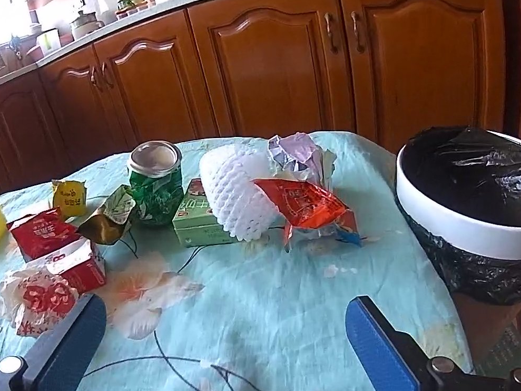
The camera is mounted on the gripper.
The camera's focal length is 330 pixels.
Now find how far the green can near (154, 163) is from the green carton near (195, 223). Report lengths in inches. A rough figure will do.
3 inches
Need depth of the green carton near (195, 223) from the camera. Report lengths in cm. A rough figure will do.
29 centimeters
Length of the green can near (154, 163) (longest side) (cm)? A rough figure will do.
9 centimeters
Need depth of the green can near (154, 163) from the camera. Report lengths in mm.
308 millimeters
